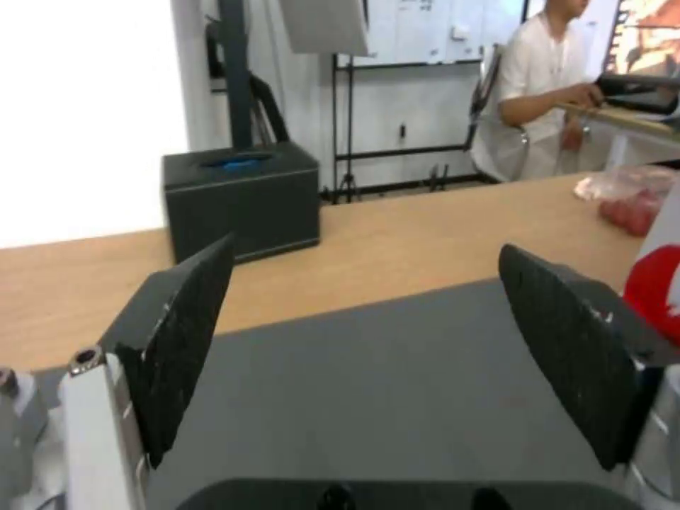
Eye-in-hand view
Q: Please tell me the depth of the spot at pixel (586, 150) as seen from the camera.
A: I'd estimate 1587 mm.
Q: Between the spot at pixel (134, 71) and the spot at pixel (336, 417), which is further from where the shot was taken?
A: The farther one is the spot at pixel (134, 71).
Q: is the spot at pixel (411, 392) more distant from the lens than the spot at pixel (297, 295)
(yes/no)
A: no
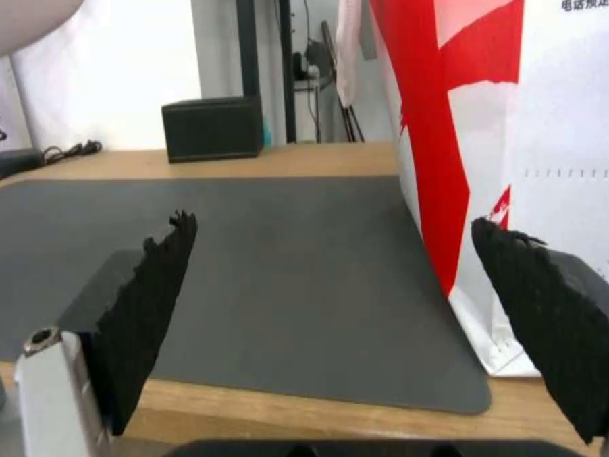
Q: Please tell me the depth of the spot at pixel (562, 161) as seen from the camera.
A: I'd estimate 178 mm.
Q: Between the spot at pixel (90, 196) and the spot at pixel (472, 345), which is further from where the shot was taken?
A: The farther one is the spot at pixel (90, 196).
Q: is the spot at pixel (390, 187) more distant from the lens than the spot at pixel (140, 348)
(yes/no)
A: yes
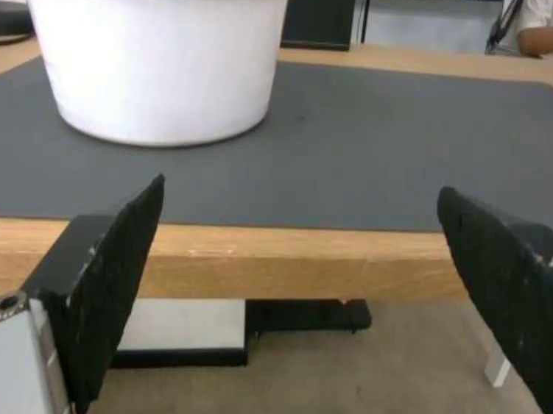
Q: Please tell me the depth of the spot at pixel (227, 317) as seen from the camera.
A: I'd estimate 1068 mm.
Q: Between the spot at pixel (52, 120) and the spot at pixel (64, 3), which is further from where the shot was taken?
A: The farther one is the spot at pixel (52, 120).
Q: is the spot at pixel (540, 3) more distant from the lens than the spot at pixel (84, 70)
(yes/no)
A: yes
